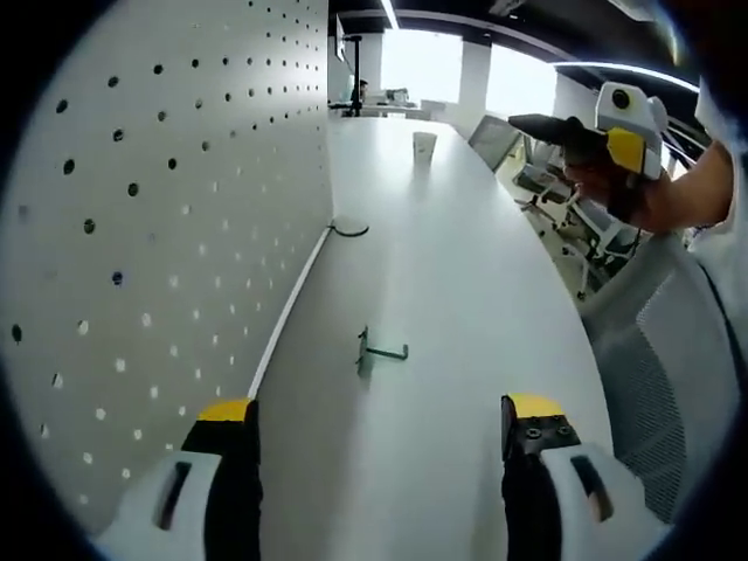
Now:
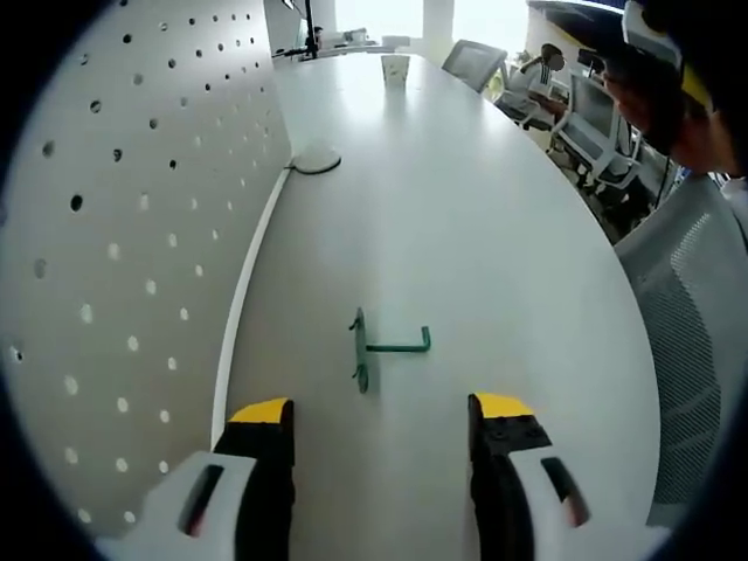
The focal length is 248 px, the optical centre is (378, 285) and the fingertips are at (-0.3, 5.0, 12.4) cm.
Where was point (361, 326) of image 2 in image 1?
[365, 337]
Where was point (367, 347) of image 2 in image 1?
[367, 349]
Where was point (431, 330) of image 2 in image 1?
[410, 347]
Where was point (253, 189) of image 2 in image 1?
[297, 235]
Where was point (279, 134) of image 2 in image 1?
[326, 189]
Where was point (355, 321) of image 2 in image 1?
[363, 333]
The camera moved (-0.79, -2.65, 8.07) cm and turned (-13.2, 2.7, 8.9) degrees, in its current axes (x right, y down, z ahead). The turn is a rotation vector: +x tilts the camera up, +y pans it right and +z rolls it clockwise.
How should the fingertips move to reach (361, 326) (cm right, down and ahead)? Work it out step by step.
Match in image 1: (365, 337)
Lens distortion: small
With the camera's turn undone = (365, 337) rotated by (13.2, -2.7, -8.9) degrees = (357, 282)
Shift in y = 282 - 326 = -44 px
Pixels from centre = 282 - 285 = -3 px
Depth = (focal length × move down - pixels from centre × move ahead) / shift = (248 × (-2.65) - (-3) × 8.07) / (-44) = (-657.2 - (-24.21)) / (-44) = -632.99 / (-44) = 14.4 cm
Right of the camera = (x - centre x) × depth / focal length = (361 - 378) × 14.4 / 248 = -1.0 cm
Down from the camera = (y - centre y) × depth / focal length = (326 - 285) × 14.4 / 248 = 2.4 cm
Offset = (right, down, depth) - fingertips = (-1.0, 2.4, 14.4) - (-0.3, 5.0, 12.4) = (-0.7, -2.6, 2.0) cm
Between the fingers? no
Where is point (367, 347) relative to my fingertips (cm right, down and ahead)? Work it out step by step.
Match in image 1: (367, 349)
Lens distortion: small
With the camera's turn undone = (367, 349) rotated by (13.2, -2.7, -8.9) degrees = (361, 293)
Shift in y = 293 - 347 = -54 px
Pixels from centre = 293 - 285 = 8 px
Depth = (focal length × move down - pixels from centre × move ahead) / shift = (248 × (-2.65) - 8 × 8.07) / (-54) = (-657.2 - 64.56) / (-54) = -721.76 / (-54) = 13.4 cm
Right of the camera = (x - centre x) × depth / focal length = (367 - 378) × 13.4 / 248 = -0.6 cm
Down from the camera = (y - centre y) × depth / focal length = (347 - 285) × 13.4 / 248 = 3.4 cm
Offset = (right, down, depth) - fingertips = (-0.6, 3.4, 13.4) - (-0.3, 5.0, 12.4) = (-0.3, -1.6, 1.0) cm
Between the fingers? maybe
